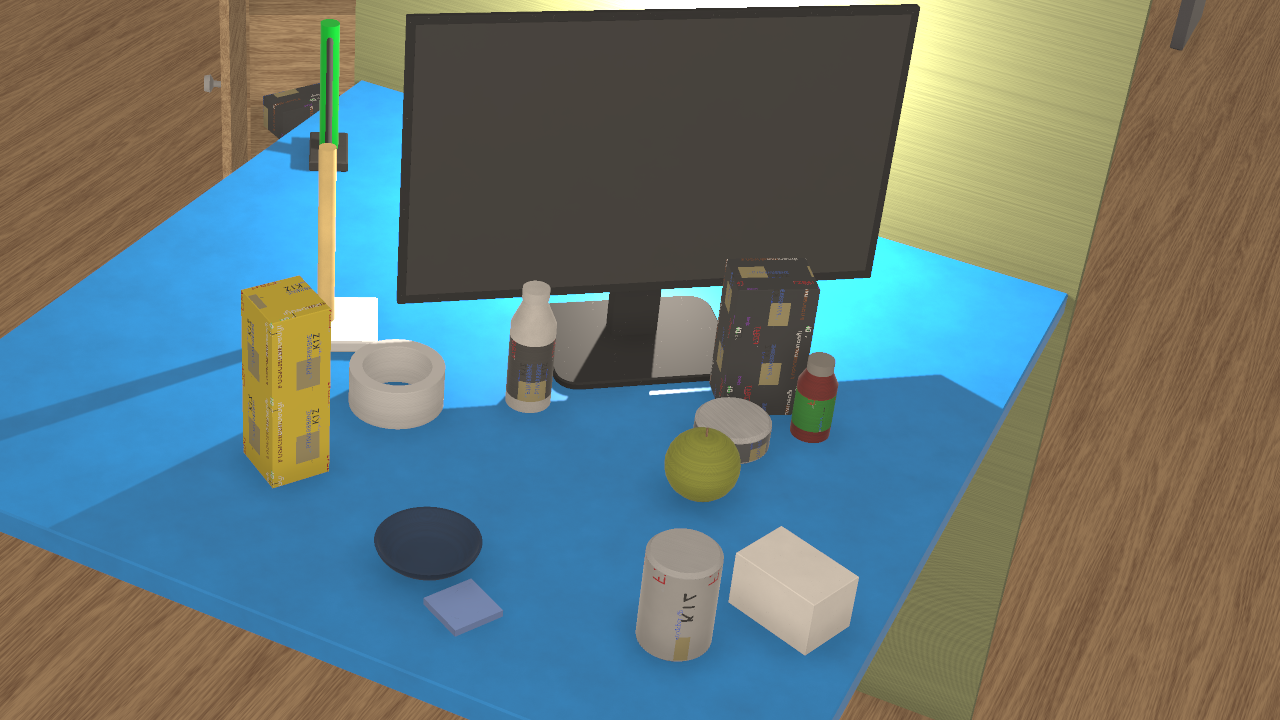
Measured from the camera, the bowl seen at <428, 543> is 2.08 metres away.
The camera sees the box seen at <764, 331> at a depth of 2.26 metres.
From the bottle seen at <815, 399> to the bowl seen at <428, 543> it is 0.47 metres.
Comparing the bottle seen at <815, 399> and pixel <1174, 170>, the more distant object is pixel <1174, 170>.
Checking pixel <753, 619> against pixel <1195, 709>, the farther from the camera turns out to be pixel <1195, 709>.
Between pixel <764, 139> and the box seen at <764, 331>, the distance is 0.22 metres.
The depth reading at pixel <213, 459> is 2.16 metres.
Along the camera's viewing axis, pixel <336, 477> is 2.16 metres out.
